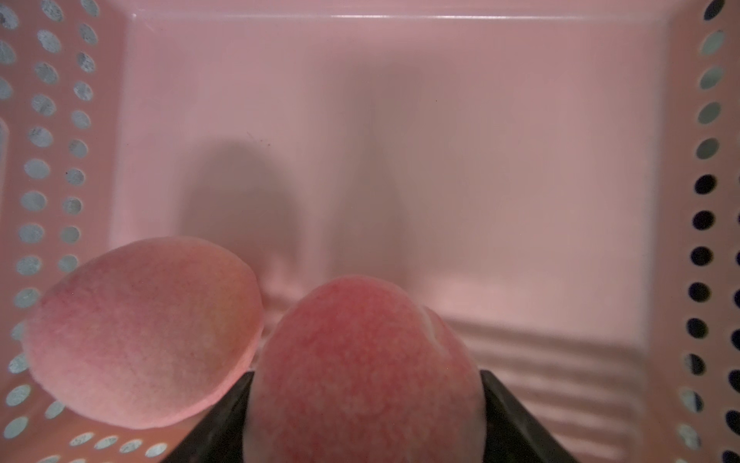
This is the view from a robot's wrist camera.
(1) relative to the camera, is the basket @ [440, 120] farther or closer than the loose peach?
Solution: farther
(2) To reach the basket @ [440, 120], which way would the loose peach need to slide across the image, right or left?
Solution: right
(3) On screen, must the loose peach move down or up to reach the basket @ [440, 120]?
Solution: up
